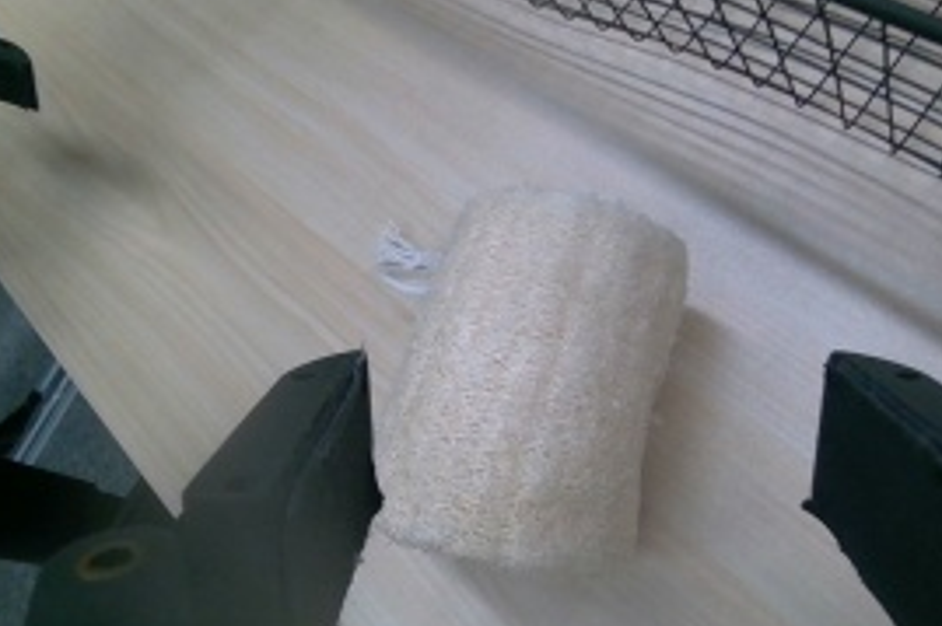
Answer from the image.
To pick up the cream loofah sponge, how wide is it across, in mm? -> 52
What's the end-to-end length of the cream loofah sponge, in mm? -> 77
